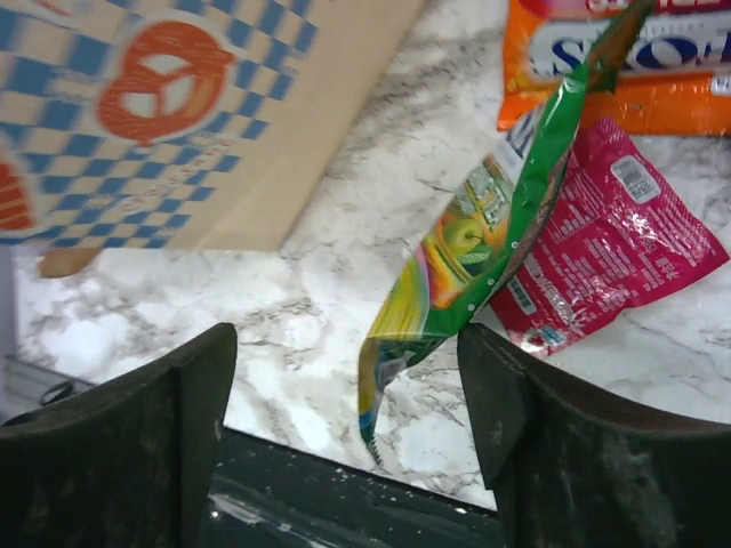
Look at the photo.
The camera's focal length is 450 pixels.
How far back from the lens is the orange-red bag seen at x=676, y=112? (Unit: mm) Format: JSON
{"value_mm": 200}
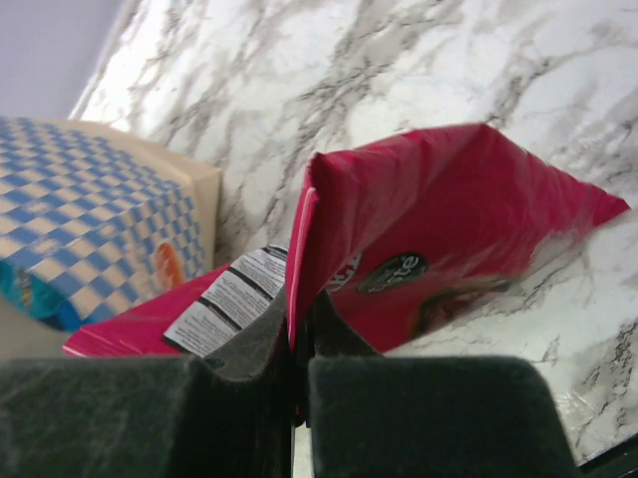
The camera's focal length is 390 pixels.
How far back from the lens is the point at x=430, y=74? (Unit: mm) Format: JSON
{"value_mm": 310}
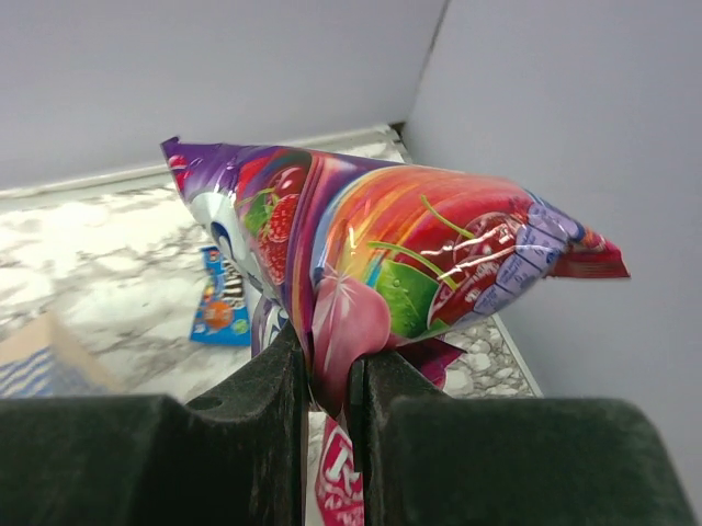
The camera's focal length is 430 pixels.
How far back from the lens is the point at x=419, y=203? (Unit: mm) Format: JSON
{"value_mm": 105}
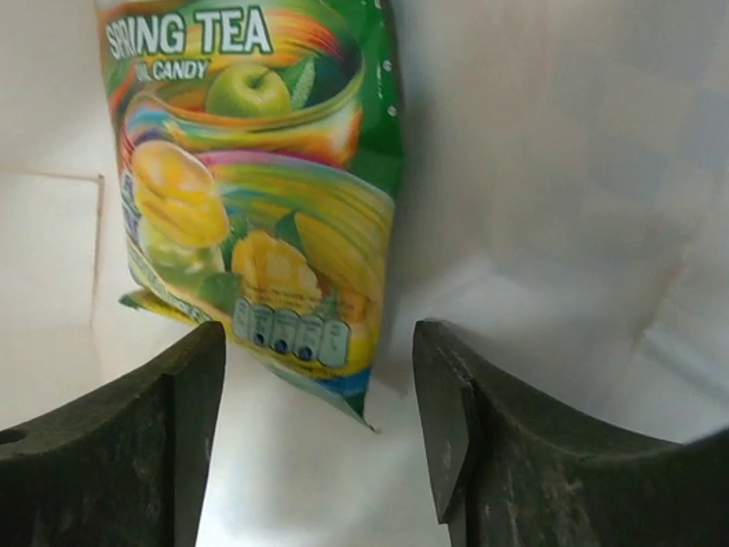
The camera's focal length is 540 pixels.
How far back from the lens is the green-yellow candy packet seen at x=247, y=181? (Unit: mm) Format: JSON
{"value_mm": 143}
